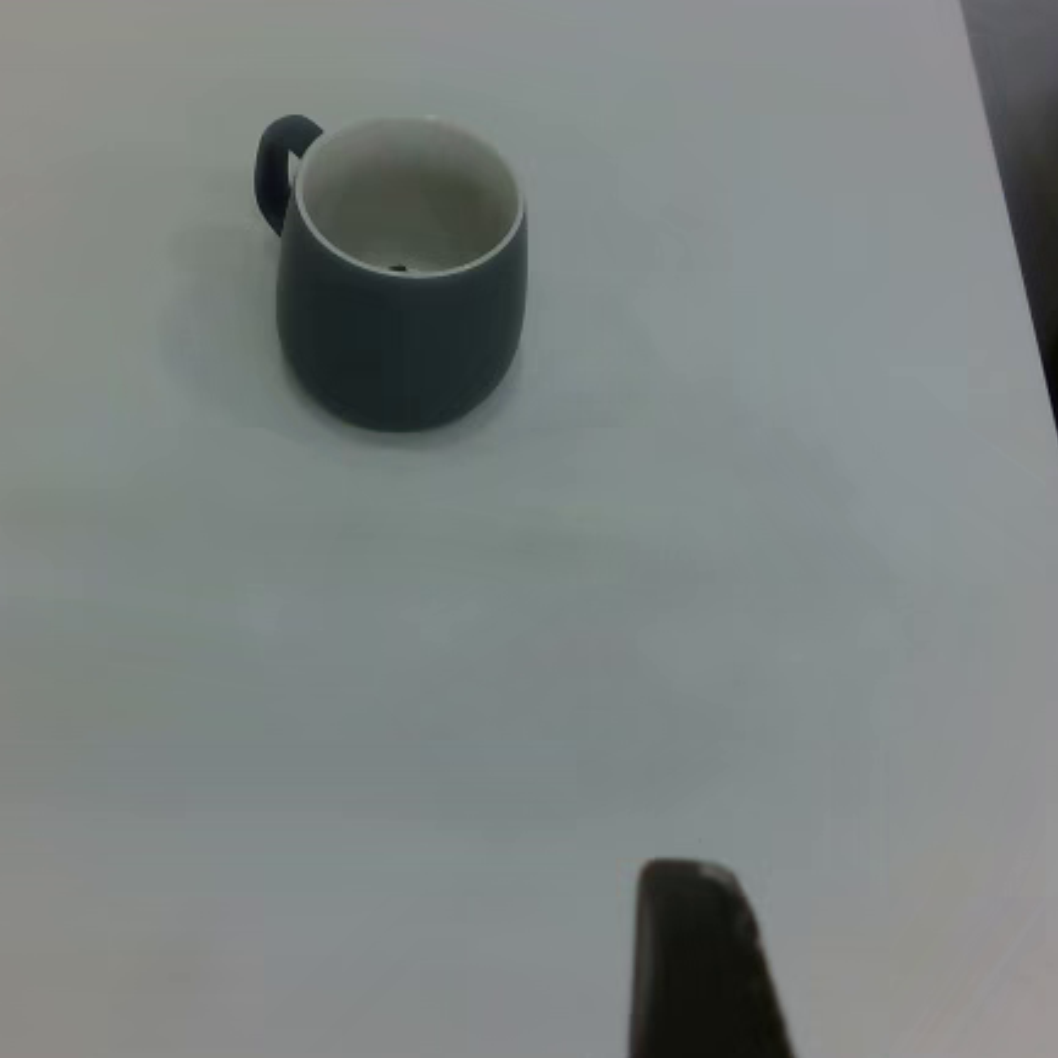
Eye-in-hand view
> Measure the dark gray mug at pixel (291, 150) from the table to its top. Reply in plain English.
Its top is 0.086 m up.
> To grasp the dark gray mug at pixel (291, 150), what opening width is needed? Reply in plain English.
I'd put it at 0.086 m.
